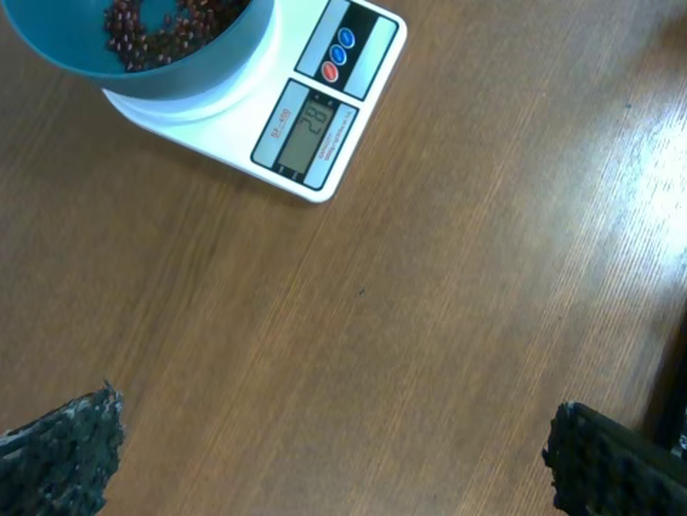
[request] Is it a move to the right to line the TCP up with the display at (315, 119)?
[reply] no
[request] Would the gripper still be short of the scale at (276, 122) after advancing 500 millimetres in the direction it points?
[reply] no
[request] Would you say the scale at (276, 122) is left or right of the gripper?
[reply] left
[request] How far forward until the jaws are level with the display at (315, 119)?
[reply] 27.0 centimetres
